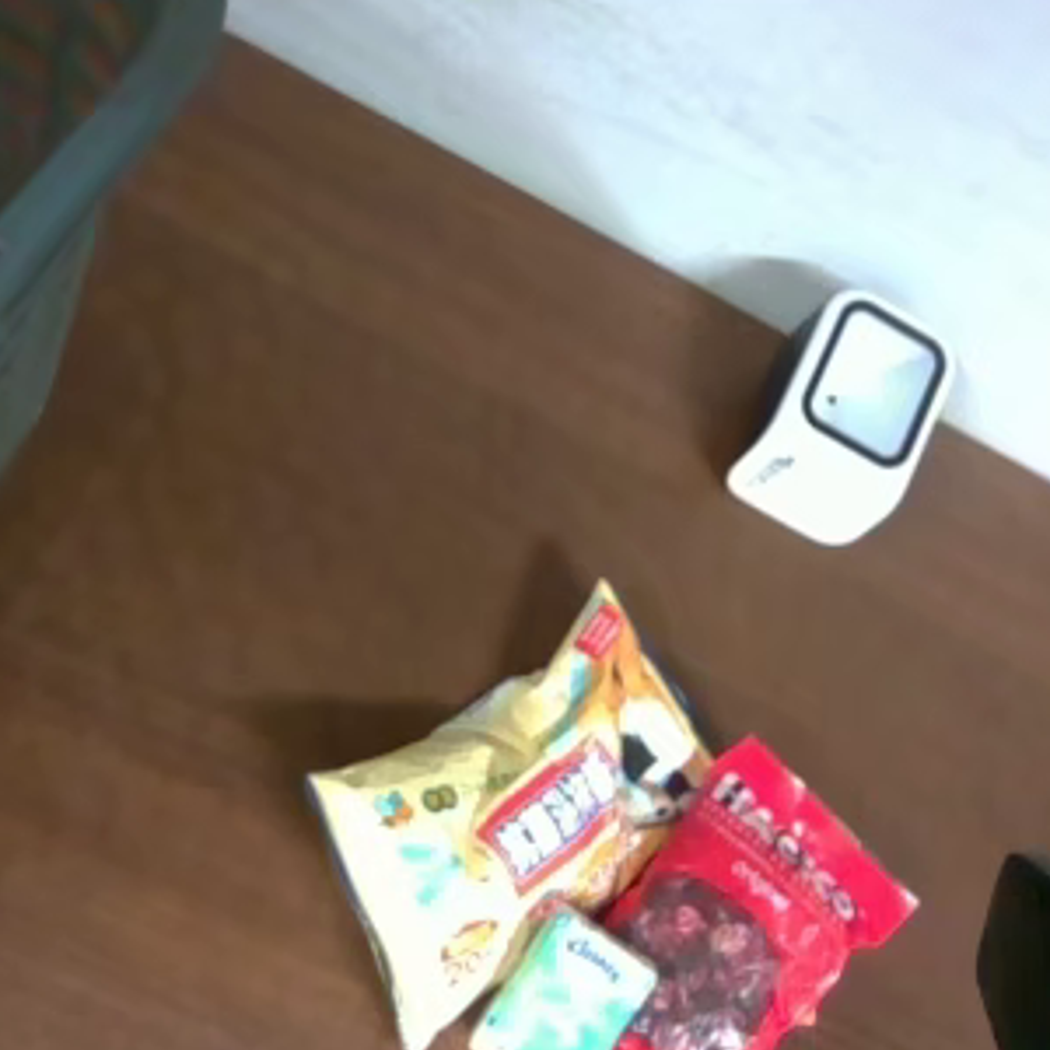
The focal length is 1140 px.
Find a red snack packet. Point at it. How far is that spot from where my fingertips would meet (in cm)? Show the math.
Where the fingertips would meet: pixel (423, 927), depth ≈ 9.5 cm
Red snack packet: pixel (761, 894), depth ≈ 53.8 cm
Forward = object depth − fingertip depth = 53.8 − 9.5 = 44.3 cm
Right of the fingertips ≈ 15.6 cm
Down from the fingertips ≈ 14.1 cm
Total distance = √(forward² + right² + down²) = √(44.3² + 15.6² + 14.1²) = 49.0 cm
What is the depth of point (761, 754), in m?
0.570
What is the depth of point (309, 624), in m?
0.576
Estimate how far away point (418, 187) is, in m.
0.703
